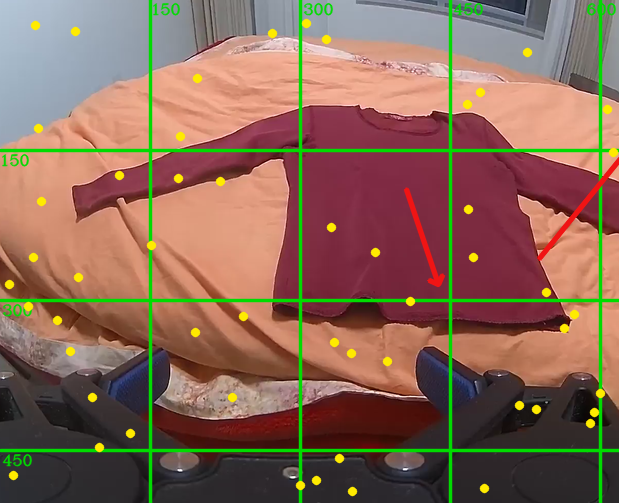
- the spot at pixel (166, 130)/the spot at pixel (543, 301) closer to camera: spot at pixel (543, 301)
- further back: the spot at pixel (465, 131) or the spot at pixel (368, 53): spot at pixel (368, 53)
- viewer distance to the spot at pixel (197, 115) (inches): 30.9
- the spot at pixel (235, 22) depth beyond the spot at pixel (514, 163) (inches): 79.2
